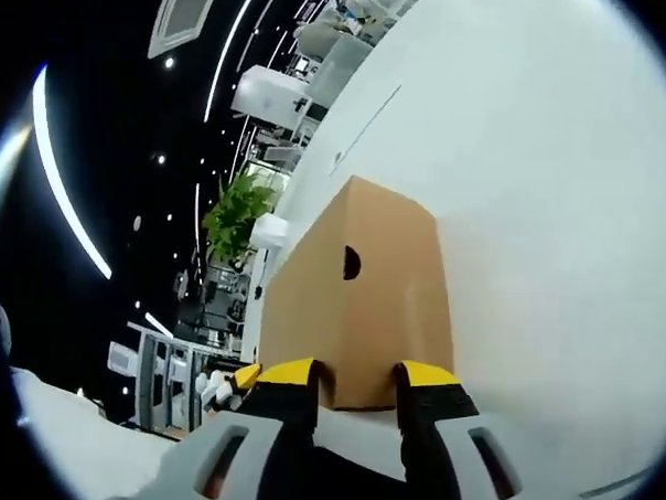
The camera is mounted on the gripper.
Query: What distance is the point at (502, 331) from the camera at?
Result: 0.116 meters
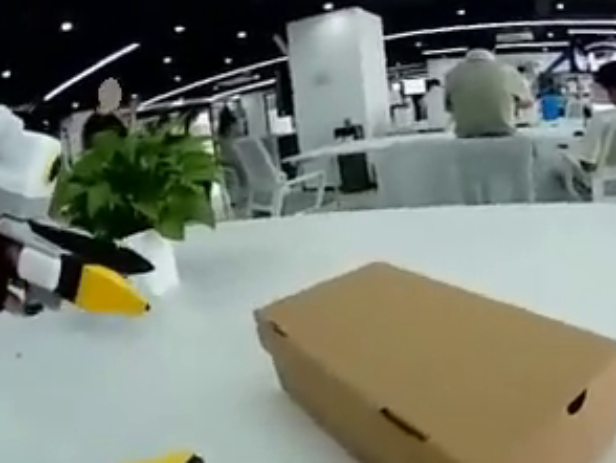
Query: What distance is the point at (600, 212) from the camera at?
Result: 0.819 meters
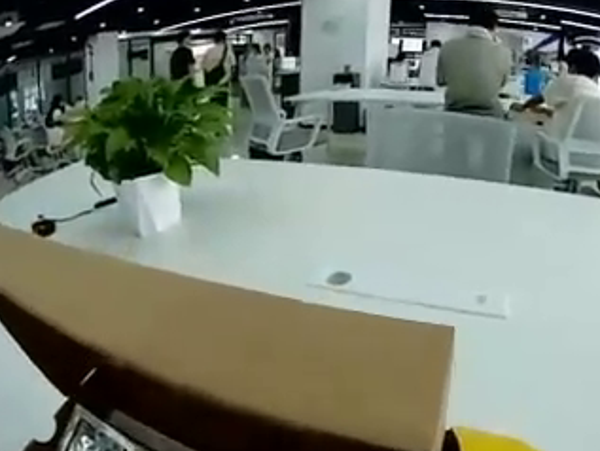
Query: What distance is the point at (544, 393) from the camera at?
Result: 0.335 meters
